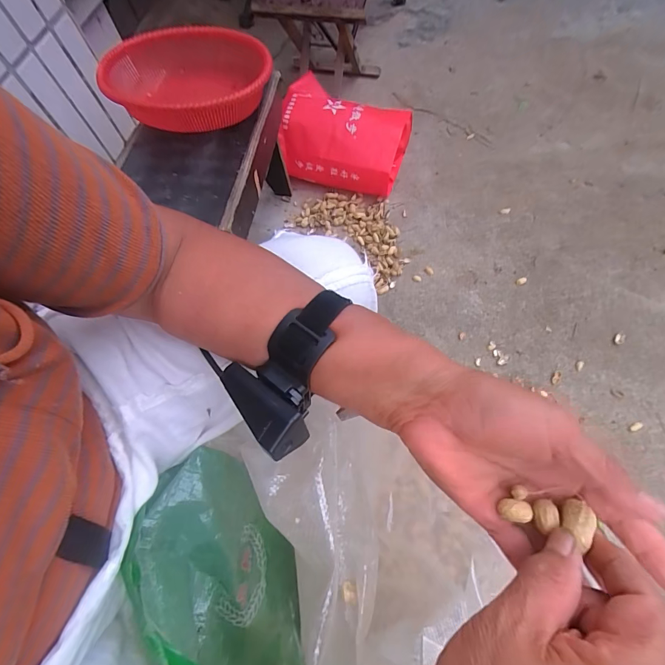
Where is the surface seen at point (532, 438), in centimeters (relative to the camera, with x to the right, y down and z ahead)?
(10.1, 5.4, 18.5)

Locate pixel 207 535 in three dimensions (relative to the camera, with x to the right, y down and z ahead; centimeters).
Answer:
(-11.6, 19.0, 34.1)

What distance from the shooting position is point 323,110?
95.8 centimetres

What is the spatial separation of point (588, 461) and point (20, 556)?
0.981 feet

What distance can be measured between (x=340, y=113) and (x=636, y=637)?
3.475 feet

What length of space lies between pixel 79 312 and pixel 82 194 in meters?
0.081

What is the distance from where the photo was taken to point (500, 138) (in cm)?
117.7

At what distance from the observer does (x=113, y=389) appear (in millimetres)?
300

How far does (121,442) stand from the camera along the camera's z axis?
1.011 feet

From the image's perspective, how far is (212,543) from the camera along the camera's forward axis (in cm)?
34.1

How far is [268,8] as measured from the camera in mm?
1126

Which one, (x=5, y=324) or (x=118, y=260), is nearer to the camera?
(x=5, y=324)

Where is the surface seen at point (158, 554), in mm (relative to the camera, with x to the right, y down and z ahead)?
(-155, 197, 324)

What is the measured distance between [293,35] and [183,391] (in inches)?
56.88

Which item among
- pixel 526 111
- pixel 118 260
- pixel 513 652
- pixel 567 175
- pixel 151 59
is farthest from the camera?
pixel 526 111

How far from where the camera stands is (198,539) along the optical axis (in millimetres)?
340

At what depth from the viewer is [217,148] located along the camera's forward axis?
25.46 inches

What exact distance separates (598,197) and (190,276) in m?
1.177

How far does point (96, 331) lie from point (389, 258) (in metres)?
0.707

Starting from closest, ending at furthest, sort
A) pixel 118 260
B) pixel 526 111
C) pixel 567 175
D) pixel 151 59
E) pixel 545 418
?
pixel 545 418 < pixel 118 260 < pixel 151 59 < pixel 567 175 < pixel 526 111

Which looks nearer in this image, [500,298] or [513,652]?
[513,652]

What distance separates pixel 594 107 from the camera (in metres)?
1.208
